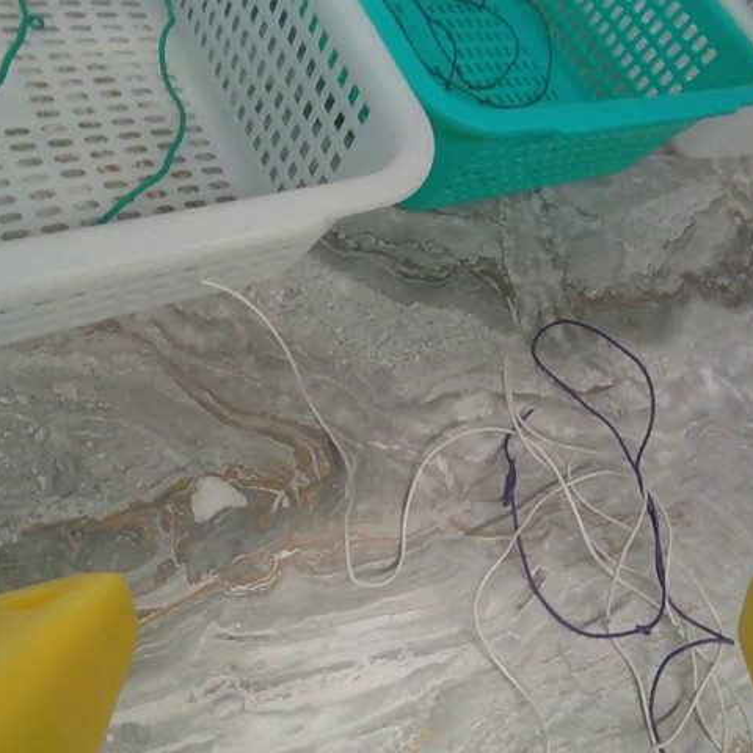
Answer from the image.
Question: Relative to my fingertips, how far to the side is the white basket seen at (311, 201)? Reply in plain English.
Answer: Taken left-right from the claw, the white basket seen at (311, 201) is located 4.2 cm to the left.

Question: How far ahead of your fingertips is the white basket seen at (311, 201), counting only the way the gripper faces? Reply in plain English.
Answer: Looking down the gripper's axis, the fingertips are behind the white basket seen at (311, 201) by 14.0 cm.

